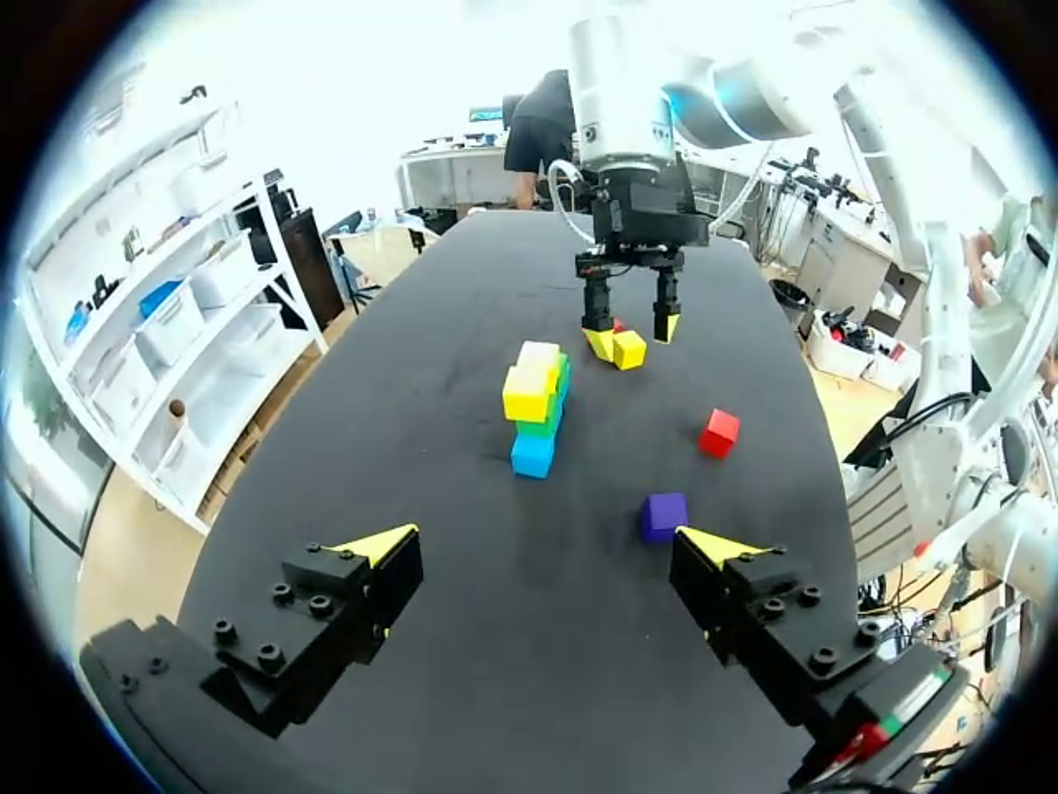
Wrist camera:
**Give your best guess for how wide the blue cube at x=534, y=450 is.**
0.034m

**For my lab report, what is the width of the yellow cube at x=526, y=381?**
0.032m

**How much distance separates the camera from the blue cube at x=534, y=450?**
0.286m

